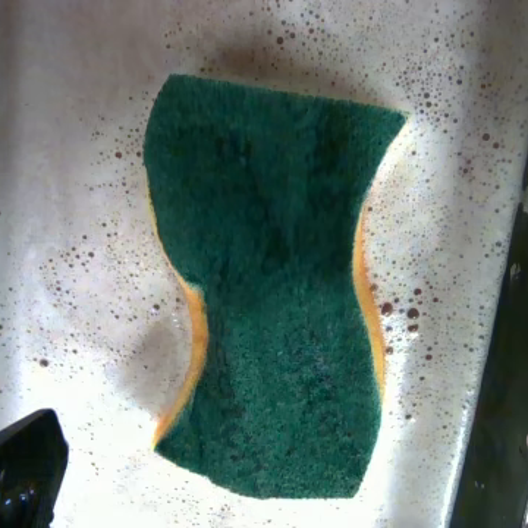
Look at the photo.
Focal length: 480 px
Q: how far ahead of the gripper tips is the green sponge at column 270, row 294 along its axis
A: 1.6 in
